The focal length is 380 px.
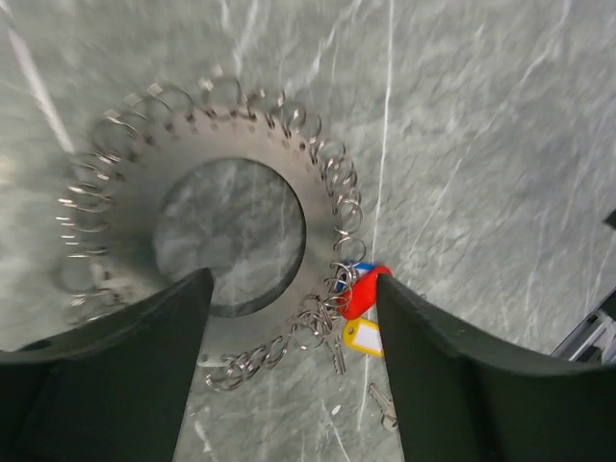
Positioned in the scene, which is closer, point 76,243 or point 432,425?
point 432,425

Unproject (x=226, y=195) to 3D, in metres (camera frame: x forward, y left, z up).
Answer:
(0.204, 0.043, 0.020)

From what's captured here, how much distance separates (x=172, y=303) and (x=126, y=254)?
87mm

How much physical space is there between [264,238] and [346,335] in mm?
95

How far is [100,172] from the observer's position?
0.170 m

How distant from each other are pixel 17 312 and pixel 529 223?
407 mm

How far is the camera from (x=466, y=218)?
31.6 centimetres

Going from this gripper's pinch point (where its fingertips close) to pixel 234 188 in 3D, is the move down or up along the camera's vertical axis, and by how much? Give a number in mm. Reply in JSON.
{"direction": "up", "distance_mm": 42}

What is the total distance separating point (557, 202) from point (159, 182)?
399 mm

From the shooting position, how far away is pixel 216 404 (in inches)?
8.52

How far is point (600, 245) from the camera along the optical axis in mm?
466

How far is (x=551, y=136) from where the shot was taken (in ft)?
1.218

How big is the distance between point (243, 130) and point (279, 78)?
1.46 inches

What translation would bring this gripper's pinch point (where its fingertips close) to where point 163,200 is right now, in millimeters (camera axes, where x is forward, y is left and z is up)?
(37, 65, 34)

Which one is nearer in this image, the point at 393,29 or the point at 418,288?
the point at 393,29

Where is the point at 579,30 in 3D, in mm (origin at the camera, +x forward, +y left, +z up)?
(374, -274, 204)

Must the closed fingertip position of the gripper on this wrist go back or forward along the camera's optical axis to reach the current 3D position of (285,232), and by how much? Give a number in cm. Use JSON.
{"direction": "forward", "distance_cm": 7.6}

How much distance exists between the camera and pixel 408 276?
0.288 meters

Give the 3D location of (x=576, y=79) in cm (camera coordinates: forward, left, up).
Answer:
(38.2, -27.6, 15.8)

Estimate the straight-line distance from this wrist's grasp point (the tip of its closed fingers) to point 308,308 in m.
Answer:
0.097

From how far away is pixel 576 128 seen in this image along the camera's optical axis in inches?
15.59

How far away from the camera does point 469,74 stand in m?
0.294

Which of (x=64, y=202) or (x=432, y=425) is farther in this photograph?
(x=64, y=202)

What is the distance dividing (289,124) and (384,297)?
125 millimetres

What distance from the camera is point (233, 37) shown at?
19.4cm

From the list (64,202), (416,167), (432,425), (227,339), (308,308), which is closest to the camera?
(432,425)

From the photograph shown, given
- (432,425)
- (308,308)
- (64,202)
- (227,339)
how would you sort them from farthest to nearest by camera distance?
(308,308) → (227,339) → (64,202) → (432,425)
